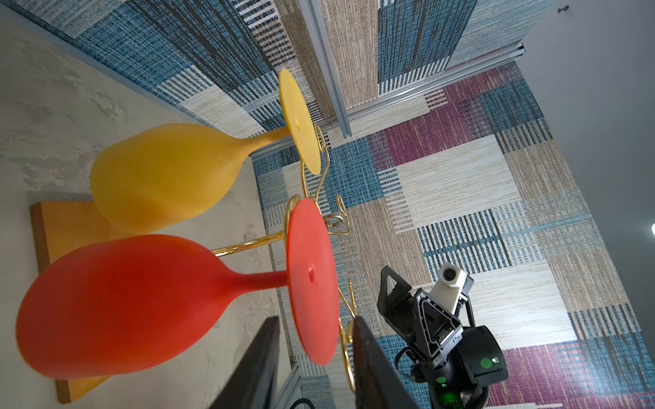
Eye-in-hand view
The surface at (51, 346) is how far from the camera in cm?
approximately 12.6 centimetres
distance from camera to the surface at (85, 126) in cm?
approximately 35.1 centimetres
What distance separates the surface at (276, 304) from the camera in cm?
approximately 76.2 centimetres
